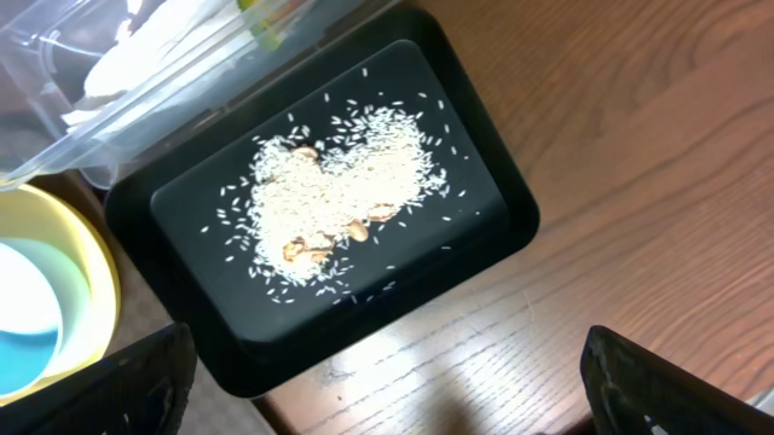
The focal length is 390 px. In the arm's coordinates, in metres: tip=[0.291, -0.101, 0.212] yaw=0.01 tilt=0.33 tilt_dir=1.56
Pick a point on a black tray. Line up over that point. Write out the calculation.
Black tray: at (261, 338)
Where the gripper would land: (382, 232)
Error right in the picture ≈ -0.102 m
Error up in the picture ≈ -0.092 m
Picture right, in the arm's axes = (cos(yaw), sin(yaw)) = (cos(0.01), sin(0.01)) = (1.000, 0.010)
Picture up, in the arm's axes = (-sin(yaw), cos(yaw)) = (-0.010, 1.000)
Move = error right × picture right + error up × picture up = -0.102 × (1.000, 0.010) + (-0.092) × (-0.010, 1.000) = (-0.101, -0.093) m
New position = tip + move = (0.291, -0.101) + (-0.101, -0.093) = (0.190, -0.194) m
Distance to move = √((-0.101)² + (-0.093)²) = 0.137 m
Lined up before the move (within 0.02 m)? 0.137 ≥ 0.02, so no
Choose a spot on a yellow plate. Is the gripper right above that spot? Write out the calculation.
Yellow plate: at (39, 218)
Where the gripper would land: (382, 232)
Error right in the picture ≈ -0.273 m
Error up in the picture ≈ 0.011 m
Picture right, in the arm's axes = (cos(yaw), sin(yaw)) = (cos(0.01), sin(0.01)) = (1.000, 0.010)
Picture up, in the arm's axes = (-sin(yaw), cos(yaw)) = (-0.010, 1.000)
Move = error right × picture right + error up × picture up = -0.273 × (1.000, 0.010) + 0.011 × (-0.010, 1.000) = (-0.273, 0.008) m
New position = tip + move = (0.291, -0.101) + (-0.273, 0.008) = (0.018, -0.093) m
Distance to move = √((-0.273)² + 0.008²) = 0.273 m
Lined up (within 0.02 m)? 0.273 ≥ 0.02, so no
